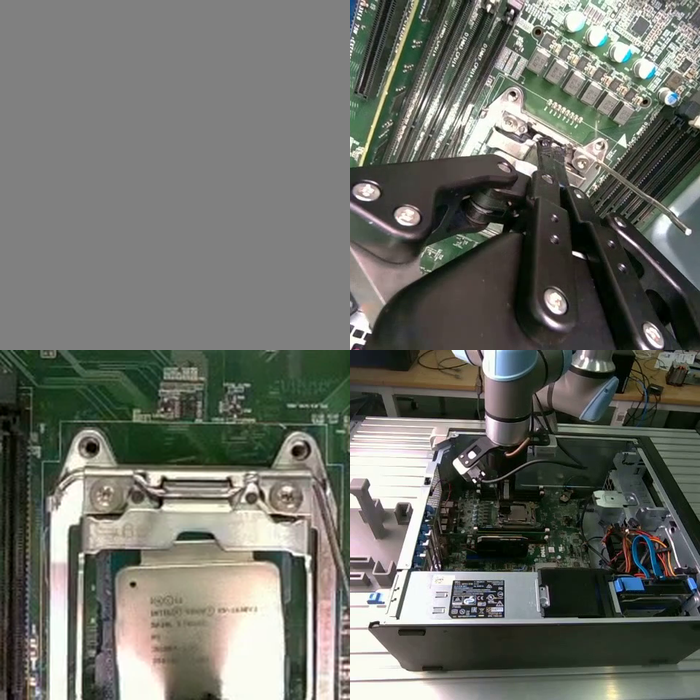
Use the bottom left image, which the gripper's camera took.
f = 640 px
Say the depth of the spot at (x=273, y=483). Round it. 17 centimetres
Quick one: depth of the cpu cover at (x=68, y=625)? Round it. 17 centimetres
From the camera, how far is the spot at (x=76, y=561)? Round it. 17 centimetres
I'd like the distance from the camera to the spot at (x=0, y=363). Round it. 16 centimetres
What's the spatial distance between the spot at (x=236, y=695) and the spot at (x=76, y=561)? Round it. 5 centimetres
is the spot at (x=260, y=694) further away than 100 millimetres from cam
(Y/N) Y
